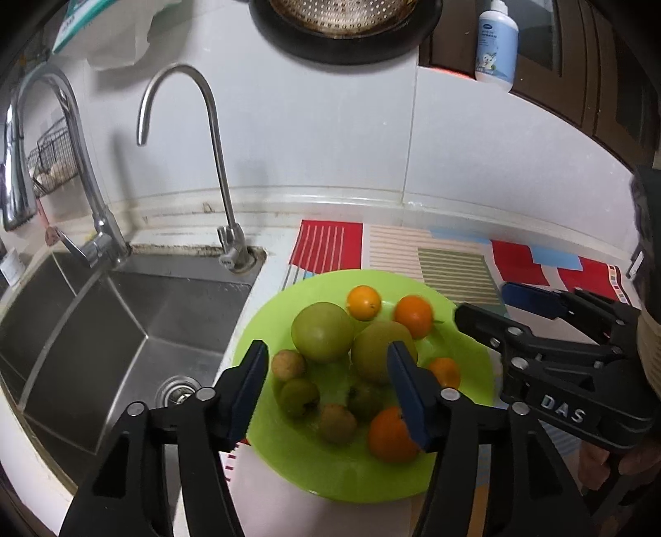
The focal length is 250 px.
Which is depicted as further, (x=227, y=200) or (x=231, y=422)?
(x=227, y=200)

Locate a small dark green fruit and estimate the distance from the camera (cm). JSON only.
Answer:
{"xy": [363, 398], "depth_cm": 16.6}

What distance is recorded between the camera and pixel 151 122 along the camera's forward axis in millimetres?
281

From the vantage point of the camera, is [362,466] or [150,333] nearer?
[362,466]

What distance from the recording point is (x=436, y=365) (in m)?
0.180

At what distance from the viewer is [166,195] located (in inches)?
14.83

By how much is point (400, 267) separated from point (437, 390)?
0.245 meters

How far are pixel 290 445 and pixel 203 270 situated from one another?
0.272m

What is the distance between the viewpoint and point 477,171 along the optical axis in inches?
11.75

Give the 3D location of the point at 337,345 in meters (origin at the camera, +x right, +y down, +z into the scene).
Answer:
(0.008, 0.048, 0.187)

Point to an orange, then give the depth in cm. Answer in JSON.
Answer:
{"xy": [413, 314], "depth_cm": 20.6}

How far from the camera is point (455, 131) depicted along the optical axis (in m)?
0.267

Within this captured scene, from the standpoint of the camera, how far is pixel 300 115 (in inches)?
11.13

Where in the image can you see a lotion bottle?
(495,46)

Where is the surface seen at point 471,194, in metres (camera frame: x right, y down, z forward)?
(0.219, -0.131, 0.326)

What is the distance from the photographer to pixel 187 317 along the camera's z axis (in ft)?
1.259

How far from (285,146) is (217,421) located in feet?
1.117

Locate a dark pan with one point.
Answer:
[343, 29]

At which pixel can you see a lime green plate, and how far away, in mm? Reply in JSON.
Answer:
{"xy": [475, 368], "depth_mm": 186}

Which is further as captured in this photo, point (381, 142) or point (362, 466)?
point (381, 142)

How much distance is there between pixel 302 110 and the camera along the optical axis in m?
0.277

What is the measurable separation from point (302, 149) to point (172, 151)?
222 millimetres

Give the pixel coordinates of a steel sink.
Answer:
(103,314)
